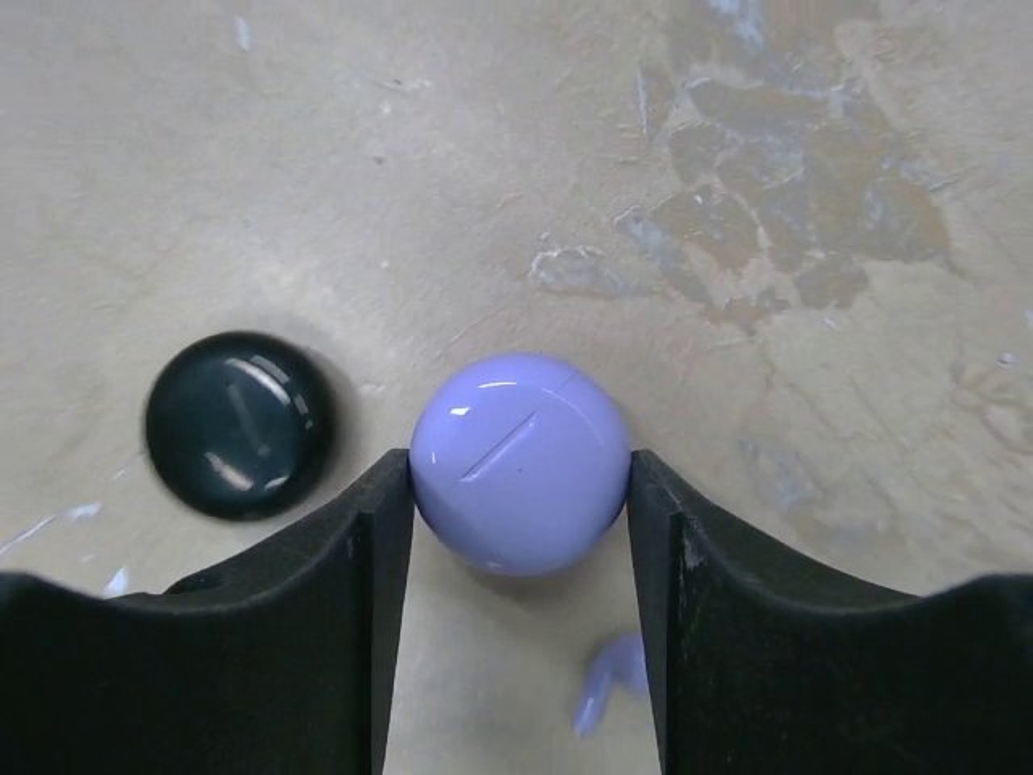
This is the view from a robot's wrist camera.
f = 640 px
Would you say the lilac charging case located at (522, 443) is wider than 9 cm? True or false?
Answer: False.
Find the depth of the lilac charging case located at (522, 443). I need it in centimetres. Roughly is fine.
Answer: It's 13 cm away.
